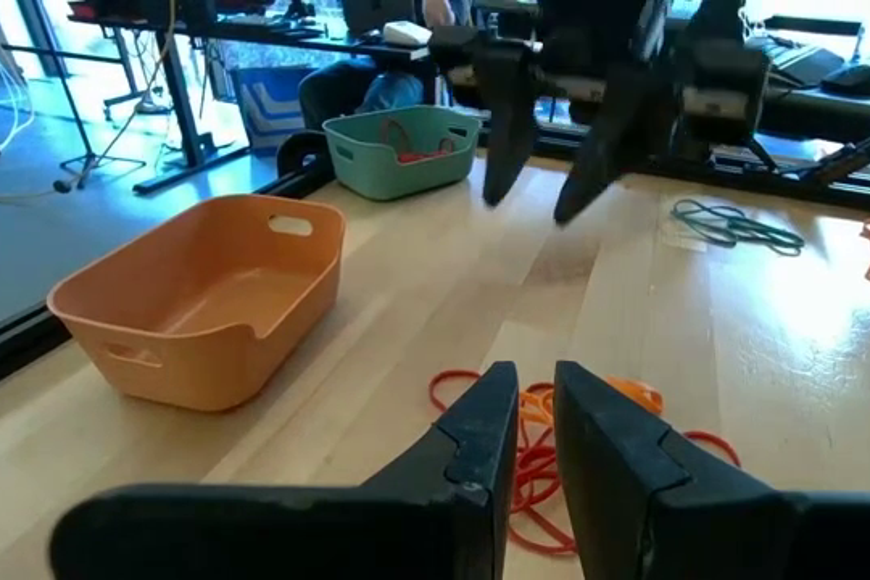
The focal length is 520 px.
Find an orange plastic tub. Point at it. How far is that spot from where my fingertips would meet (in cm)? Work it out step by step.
Where the fingertips would meet: pixel (531, 386), depth ~ 11.0 cm
Orange plastic tub: pixel (190, 311), depth ~ 33.5 cm
Ahead = object depth - fingertip depth = 33.5 - 11.0 = 22.5 cm
Right of the fingertips ~ -19.9 cm
Down from the fingertips ~ -0.8 cm
Distance = sqrt(ahead**2 + right**2 + down**2) = sqrt(22.5**2 + (-19.9)**2 + (-0.8)**2) = 30.0 cm
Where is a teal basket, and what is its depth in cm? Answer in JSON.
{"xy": [376, 158], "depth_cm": 48.4}
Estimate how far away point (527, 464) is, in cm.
24.7
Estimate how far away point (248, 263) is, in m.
0.373
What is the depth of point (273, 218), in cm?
36.1
